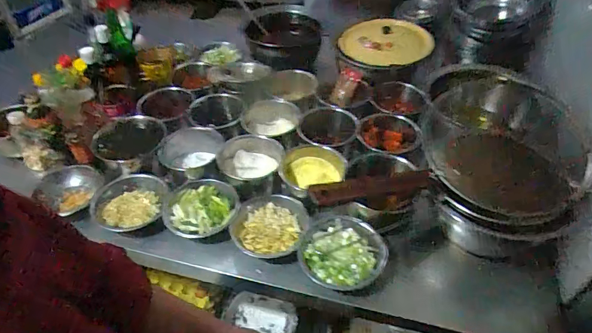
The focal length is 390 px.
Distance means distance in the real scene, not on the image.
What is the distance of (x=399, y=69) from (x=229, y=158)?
53.3 cm

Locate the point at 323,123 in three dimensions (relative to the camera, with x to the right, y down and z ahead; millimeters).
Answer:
(76, -122, 1105)

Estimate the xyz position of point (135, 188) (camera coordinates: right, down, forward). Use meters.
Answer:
(-0.403, 0.055, 0.988)

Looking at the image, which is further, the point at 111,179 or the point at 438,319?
the point at 111,179

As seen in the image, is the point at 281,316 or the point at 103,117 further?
the point at 103,117

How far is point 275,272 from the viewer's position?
80.2cm

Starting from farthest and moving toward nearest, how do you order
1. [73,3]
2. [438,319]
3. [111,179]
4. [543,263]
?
[73,3] → [111,179] → [438,319] → [543,263]

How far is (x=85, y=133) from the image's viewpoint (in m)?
1.00

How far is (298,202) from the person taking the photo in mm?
903

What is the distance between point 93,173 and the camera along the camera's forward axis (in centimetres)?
100.8

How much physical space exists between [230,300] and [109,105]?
646 millimetres

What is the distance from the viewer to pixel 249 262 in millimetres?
814

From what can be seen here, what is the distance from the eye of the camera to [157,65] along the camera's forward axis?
121.4 centimetres

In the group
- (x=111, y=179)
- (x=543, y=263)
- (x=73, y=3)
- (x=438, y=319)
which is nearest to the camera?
(x=543, y=263)

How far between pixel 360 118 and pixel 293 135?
0.656 ft

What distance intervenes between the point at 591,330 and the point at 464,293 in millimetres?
205

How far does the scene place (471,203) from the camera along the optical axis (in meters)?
0.76

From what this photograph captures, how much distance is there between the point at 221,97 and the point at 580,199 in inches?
35.14

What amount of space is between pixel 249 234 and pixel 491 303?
507 millimetres

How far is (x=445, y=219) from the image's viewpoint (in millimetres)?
786

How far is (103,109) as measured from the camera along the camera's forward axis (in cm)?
106.1

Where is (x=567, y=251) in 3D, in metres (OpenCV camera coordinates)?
(0.488, 0.152, 0.708)
